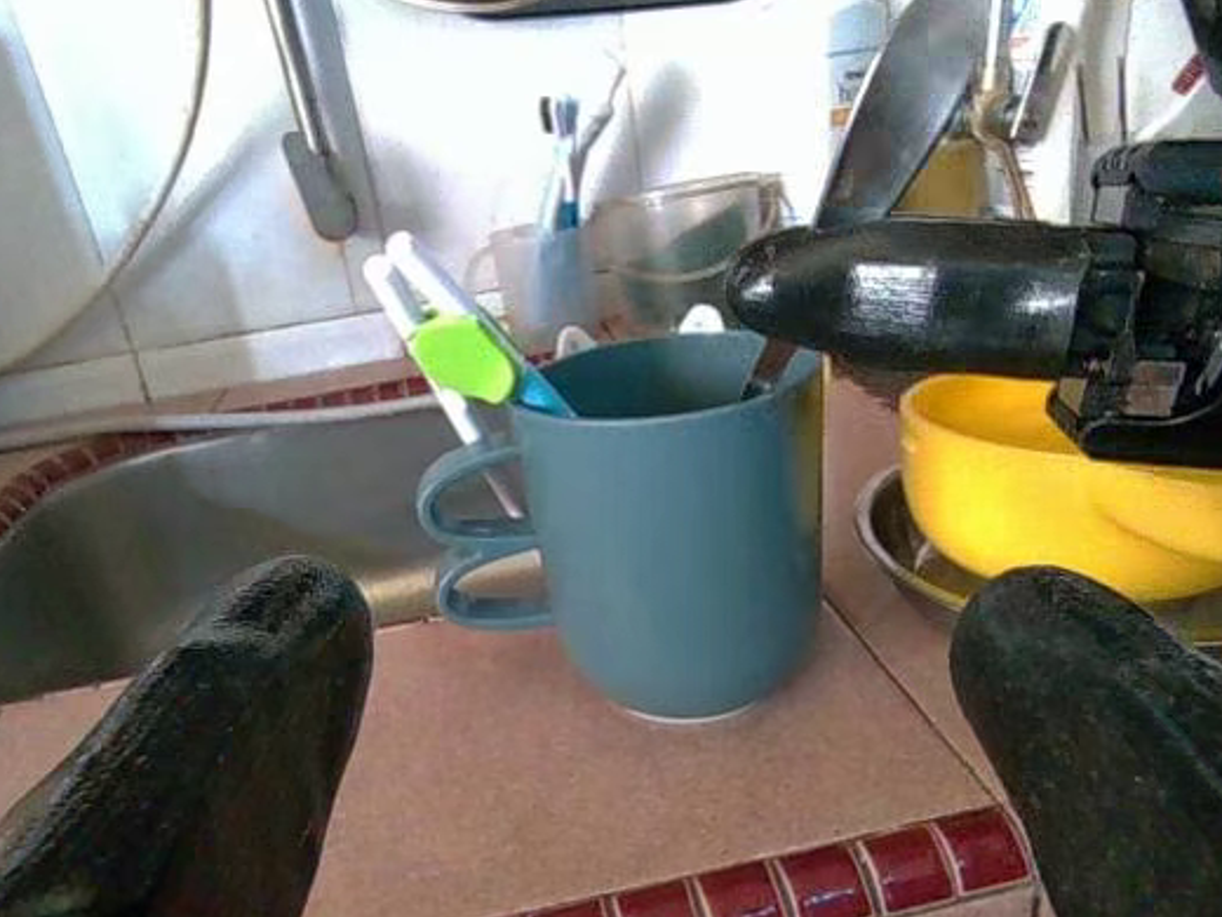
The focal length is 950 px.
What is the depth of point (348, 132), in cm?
64.1
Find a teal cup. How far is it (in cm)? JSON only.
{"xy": [670, 523], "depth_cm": 23.0}
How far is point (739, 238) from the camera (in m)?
0.608
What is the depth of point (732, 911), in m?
0.215
